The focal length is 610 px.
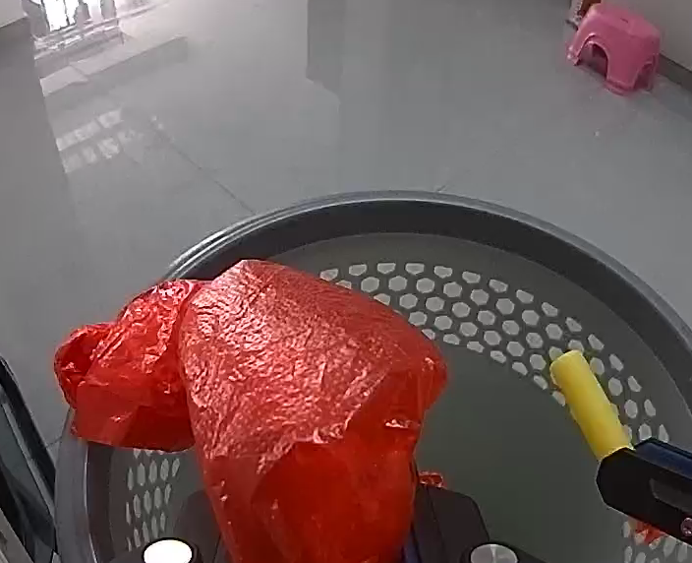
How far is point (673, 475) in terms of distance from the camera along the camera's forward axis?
0.480 ft

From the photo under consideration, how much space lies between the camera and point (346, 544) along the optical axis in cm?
8.3

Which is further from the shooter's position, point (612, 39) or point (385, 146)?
point (612, 39)

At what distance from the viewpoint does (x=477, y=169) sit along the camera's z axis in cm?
150.5

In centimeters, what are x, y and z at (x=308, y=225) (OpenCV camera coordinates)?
(-1.7, -2.5, 27.0)

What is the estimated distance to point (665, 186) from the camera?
1536 mm

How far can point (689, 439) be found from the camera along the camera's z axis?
23.5 centimetres

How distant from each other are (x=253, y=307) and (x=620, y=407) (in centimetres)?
23.5

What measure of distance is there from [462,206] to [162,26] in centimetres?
208.8

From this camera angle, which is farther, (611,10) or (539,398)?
(611,10)

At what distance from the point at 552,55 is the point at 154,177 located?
1489mm

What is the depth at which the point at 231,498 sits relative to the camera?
0.282 ft

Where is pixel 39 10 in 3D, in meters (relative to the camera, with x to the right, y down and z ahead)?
(-1.300, -1.167, 2.157)

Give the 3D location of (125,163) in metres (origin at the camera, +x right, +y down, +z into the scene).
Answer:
(-0.560, -0.301, 1.447)

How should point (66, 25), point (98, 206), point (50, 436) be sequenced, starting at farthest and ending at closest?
point (66, 25) > point (98, 206) > point (50, 436)

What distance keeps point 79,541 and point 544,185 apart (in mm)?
1485

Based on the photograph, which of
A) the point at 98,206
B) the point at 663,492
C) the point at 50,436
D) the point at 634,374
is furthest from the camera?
the point at 98,206

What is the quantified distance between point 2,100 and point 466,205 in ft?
6.18

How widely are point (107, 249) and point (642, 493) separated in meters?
1.26

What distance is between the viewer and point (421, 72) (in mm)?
1839

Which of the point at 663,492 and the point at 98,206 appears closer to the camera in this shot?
the point at 663,492

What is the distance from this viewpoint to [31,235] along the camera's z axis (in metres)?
1.26

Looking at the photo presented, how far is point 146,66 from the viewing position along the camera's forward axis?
1.80 meters
